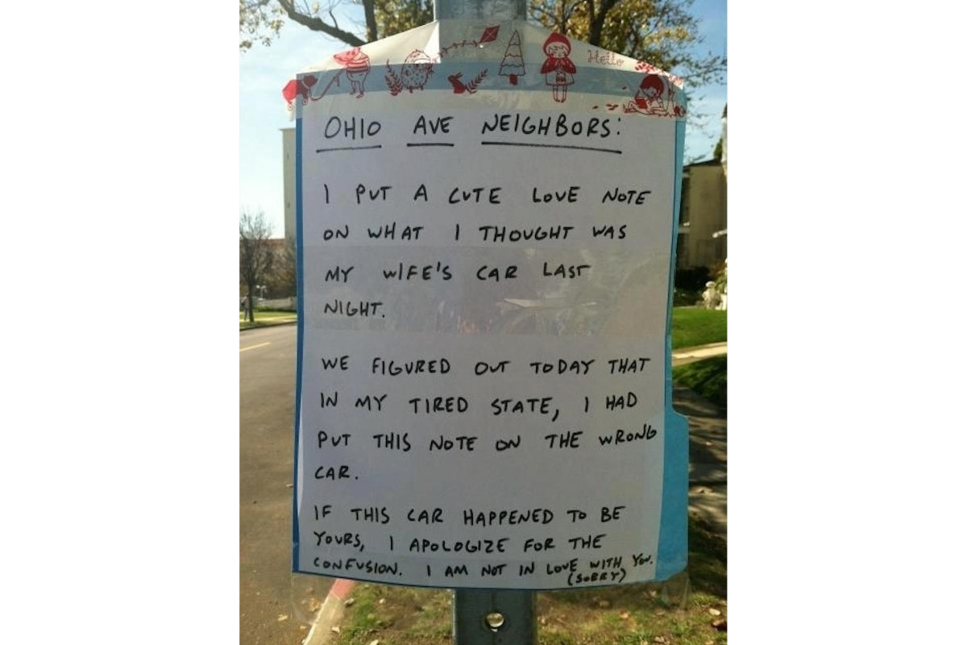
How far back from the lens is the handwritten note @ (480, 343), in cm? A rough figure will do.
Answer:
46 cm.
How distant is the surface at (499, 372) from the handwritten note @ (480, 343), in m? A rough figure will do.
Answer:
I get 0.02 m.
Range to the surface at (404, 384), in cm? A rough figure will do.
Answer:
47 cm from the camera.
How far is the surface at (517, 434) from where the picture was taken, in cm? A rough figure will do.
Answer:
The surface at (517, 434) sits about 47 cm away.
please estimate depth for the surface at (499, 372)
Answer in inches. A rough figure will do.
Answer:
Its depth is about 18 in.
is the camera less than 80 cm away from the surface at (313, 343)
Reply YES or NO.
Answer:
YES
